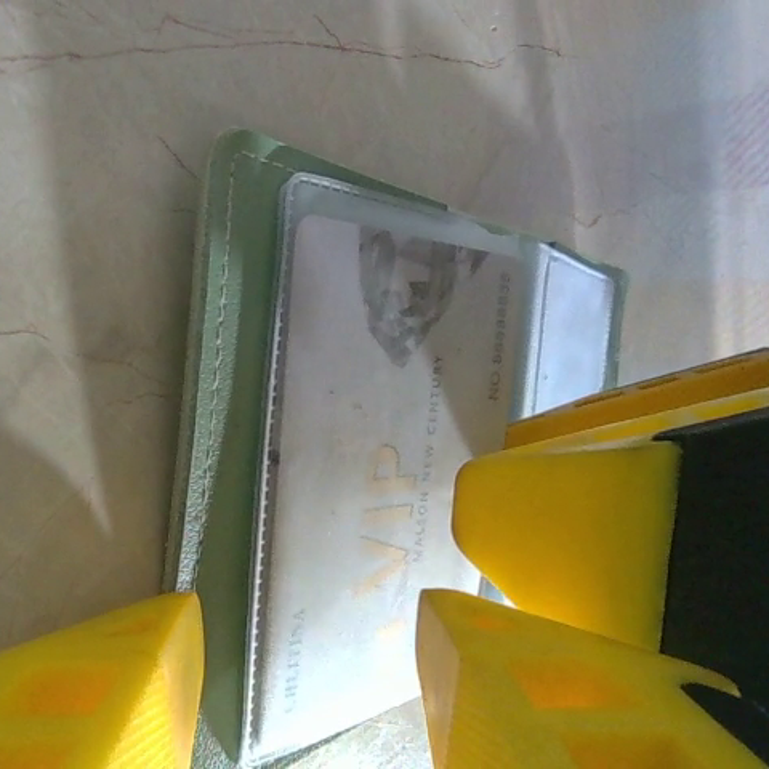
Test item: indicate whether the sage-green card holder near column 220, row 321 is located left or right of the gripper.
Left, judging by the image.
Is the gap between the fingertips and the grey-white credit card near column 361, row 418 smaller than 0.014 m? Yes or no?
no
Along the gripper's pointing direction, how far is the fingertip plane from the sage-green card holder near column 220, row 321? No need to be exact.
Around 2 cm to go.
